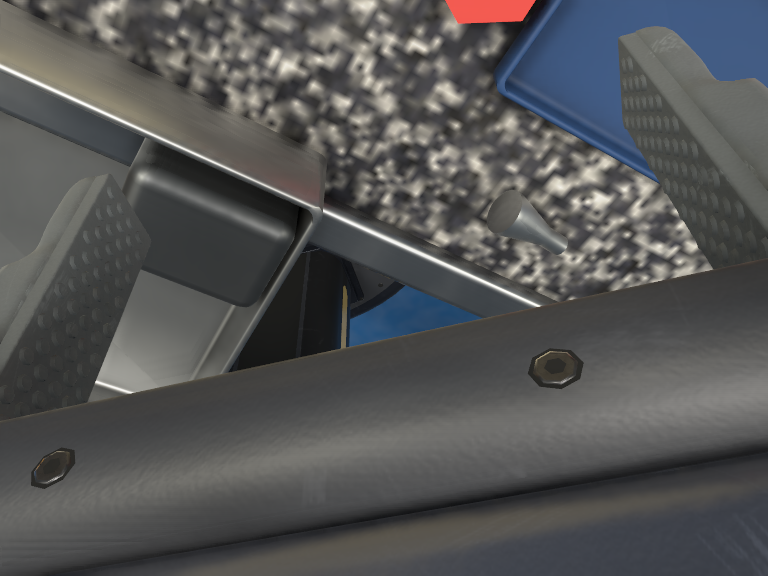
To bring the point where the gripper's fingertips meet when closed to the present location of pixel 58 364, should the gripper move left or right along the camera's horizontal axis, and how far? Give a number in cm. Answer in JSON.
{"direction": "left", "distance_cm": 5.2}

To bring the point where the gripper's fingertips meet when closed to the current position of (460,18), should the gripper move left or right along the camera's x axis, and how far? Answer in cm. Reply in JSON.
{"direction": "right", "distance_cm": 3.3}

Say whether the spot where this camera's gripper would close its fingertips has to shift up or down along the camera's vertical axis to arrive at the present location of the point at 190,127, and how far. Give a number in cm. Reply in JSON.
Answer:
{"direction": "up", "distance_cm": 3.2}

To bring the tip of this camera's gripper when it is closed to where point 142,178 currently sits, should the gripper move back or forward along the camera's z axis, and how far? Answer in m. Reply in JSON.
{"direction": "forward", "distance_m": 0.112}

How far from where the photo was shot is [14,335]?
11.5 cm

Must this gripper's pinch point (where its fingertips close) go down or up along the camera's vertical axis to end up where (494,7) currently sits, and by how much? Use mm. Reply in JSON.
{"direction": "up", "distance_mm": 73}

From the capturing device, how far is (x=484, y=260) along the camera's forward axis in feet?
1.16

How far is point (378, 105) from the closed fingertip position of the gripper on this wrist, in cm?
15.3

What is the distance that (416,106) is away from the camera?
0.980 feet

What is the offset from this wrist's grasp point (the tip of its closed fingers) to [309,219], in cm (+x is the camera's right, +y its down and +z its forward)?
(-2.6, 0.3, 13.1)

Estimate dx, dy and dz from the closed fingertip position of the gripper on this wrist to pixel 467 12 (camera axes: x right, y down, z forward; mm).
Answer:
(36, -71, 105)

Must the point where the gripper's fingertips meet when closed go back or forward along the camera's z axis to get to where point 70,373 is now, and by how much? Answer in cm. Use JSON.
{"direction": "back", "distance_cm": 2.9}

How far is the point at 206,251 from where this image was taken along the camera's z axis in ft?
0.94

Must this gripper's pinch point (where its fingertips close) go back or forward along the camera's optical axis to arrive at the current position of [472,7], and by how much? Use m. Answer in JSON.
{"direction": "forward", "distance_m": 0.104}

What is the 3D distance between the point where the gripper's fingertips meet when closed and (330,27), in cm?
14.4

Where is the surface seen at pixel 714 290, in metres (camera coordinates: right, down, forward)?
(0.030, 0.000, 0.064)

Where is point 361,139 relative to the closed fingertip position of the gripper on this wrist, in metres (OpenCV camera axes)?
(-0.005, -0.035, 0.156)

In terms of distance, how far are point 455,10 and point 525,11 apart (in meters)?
0.03
